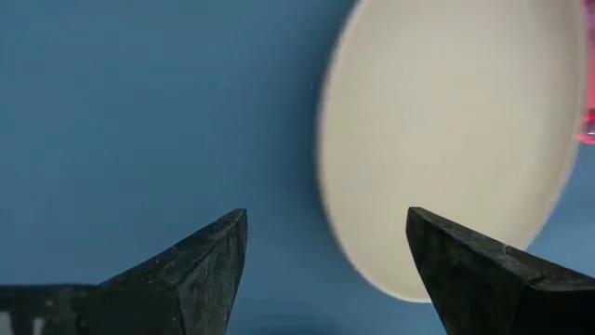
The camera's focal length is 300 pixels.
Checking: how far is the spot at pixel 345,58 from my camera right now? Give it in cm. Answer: 13.7 cm from the camera.
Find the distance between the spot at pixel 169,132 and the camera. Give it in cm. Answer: Estimated at 12.6 cm.
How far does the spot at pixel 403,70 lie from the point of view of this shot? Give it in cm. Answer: 15.9 cm, roughly.
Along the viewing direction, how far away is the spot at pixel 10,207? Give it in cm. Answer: I'd estimate 10.8 cm.
